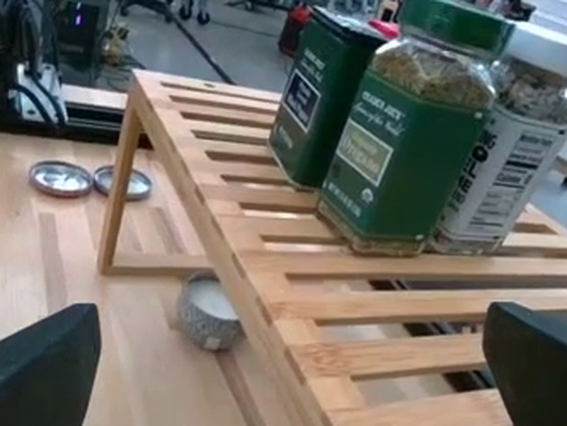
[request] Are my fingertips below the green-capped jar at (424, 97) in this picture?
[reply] Yes
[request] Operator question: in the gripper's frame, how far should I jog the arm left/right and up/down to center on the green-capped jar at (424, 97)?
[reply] 6.0 cm to the right; 3.2 cm up
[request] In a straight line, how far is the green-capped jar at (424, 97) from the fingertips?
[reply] About 14.2 cm
